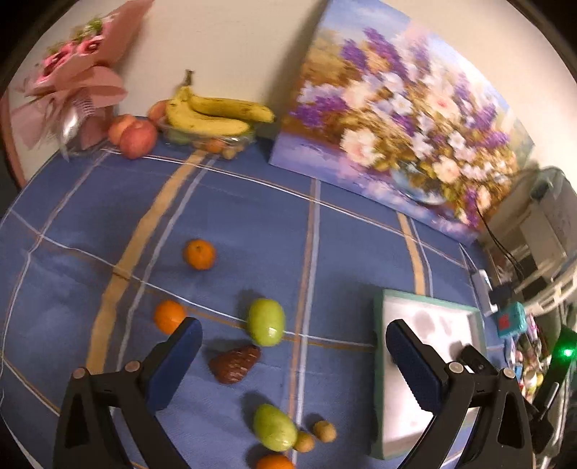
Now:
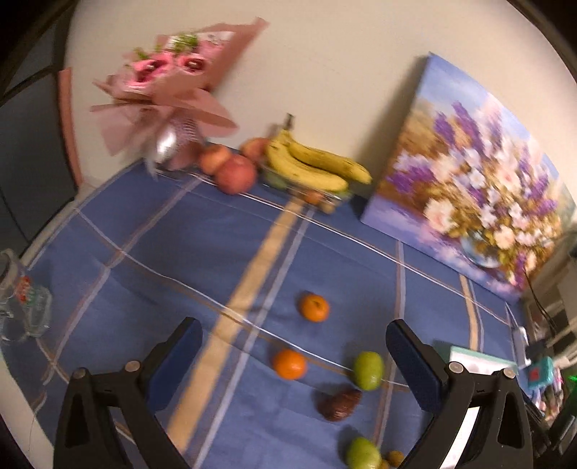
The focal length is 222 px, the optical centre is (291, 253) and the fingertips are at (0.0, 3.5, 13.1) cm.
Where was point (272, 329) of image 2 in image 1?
[158, 283]
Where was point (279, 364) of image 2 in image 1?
[159, 318]
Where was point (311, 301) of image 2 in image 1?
[193, 247]
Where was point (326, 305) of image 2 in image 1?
[212, 249]
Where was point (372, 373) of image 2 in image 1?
[268, 324]
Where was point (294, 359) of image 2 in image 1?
[174, 310]
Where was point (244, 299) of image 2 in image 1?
[133, 256]
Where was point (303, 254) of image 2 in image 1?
[196, 202]
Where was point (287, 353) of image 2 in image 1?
[166, 304]
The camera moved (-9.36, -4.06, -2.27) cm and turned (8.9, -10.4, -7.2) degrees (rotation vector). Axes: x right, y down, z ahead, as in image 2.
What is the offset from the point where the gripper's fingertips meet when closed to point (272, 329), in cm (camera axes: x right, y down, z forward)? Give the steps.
Same point in image 1: (158, 283)
Lens distortion: too large to triangulate
Depth ≈ 26.2 cm
Right of the camera ≈ -2.4 cm
Down from the camera ≈ 9.4 cm
Offset = (right, down, depth) − fingertips = (-2.4, 9.4, 26.2) − (0.0, 3.5, 13.1) = (-2.4, 5.9, 13.1) cm
Is that point where the fingertips would close? no
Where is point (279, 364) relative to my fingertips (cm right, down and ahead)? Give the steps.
Same point in image 1: (159, 318)
Lens distortion: too large to triangulate
Depth ≈ 21.6 cm
Right of the camera ≈ -1.3 cm
Down from the camera ≈ 11.9 cm
Offset = (right, down, depth) − fingertips = (-1.3, 11.9, 21.6) − (0.0, 3.5, 13.1) = (-1.3, 8.4, 8.5) cm
Is that point where the fingertips would close? no
